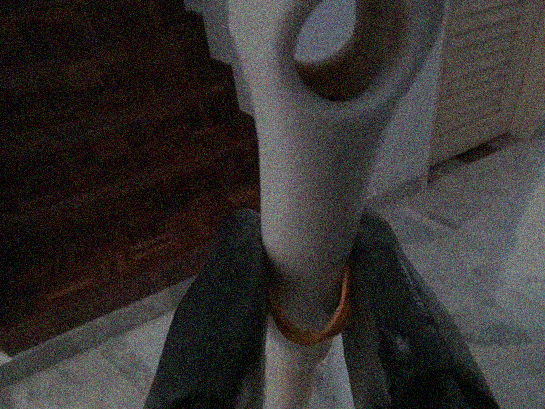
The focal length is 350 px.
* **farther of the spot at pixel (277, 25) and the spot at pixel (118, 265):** the spot at pixel (118, 265)
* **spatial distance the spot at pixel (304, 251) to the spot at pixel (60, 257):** 120.8 centimeters
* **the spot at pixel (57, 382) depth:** 93.2 centimeters
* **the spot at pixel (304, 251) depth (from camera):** 7.1 centimeters
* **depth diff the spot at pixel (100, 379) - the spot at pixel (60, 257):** -14.6 centimeters
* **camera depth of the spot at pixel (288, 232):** 6.9 centimeters
